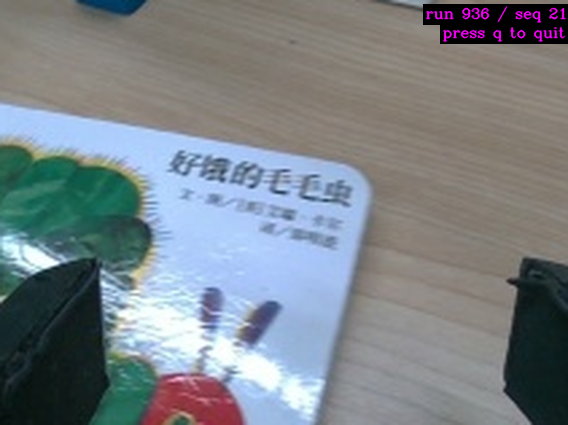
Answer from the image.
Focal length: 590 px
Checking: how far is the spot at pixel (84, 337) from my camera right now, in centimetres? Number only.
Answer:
8.6
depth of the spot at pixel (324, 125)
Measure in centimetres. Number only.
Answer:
18.3
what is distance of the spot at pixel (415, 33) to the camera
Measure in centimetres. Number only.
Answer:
19.9
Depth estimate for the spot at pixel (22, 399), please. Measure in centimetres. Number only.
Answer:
6.5
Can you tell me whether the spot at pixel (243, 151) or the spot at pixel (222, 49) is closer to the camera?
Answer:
spot at pixel (243, 151)
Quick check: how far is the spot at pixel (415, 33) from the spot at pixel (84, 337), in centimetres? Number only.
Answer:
15.5
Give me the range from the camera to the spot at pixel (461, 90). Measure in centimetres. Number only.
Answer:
18.4
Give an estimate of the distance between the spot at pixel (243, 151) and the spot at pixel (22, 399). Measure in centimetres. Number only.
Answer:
10.9
